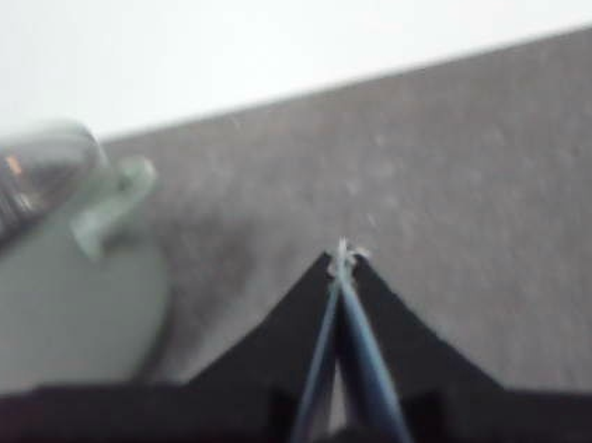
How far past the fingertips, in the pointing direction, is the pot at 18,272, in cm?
Approx. 16.7cm
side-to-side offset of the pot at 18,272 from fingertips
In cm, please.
Left 16.8cm
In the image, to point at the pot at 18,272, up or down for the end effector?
Down
